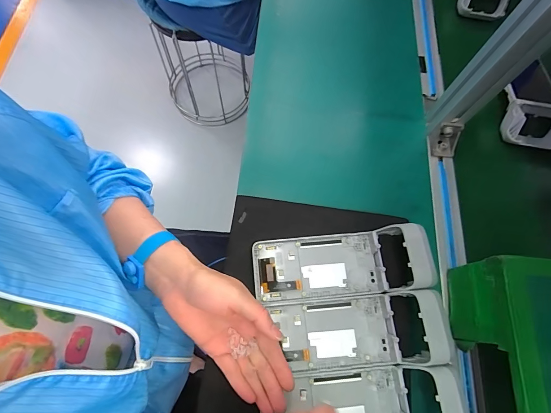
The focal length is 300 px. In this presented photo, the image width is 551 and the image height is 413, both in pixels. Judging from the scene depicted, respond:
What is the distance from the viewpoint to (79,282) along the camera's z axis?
24.5cm

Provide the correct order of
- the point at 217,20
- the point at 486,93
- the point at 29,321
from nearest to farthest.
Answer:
1. the point at 29,321
2. the point at 486,93
3. the point at 217,20

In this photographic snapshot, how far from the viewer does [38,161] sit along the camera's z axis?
25.7 cm

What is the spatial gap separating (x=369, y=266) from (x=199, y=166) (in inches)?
46.03

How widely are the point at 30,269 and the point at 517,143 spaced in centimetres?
62.1

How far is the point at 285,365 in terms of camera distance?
1.078 ft

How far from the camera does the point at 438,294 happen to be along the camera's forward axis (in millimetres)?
356

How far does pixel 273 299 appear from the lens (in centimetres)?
38.1

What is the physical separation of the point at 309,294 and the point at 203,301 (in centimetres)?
13.8

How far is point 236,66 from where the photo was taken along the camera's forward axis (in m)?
1.304

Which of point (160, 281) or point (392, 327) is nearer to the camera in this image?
point (160, 281)

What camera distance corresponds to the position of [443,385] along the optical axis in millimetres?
317

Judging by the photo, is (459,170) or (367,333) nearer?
(367,333)

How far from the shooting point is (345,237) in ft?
1.331

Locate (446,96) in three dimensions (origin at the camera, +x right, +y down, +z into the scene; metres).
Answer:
(0.246, -0.159, 0.430)

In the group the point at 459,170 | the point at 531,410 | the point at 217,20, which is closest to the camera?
the point at 531,410

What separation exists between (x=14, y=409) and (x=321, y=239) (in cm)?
33.0

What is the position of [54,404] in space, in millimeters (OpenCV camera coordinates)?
(-169, 152, 228)

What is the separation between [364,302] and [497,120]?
0.369 m

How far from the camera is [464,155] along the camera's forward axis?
0.542 metres

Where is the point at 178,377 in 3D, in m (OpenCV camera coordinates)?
(-0.146, 0.258, 0.450)

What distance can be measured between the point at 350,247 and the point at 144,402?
0.298 meters

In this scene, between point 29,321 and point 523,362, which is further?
point 523,362
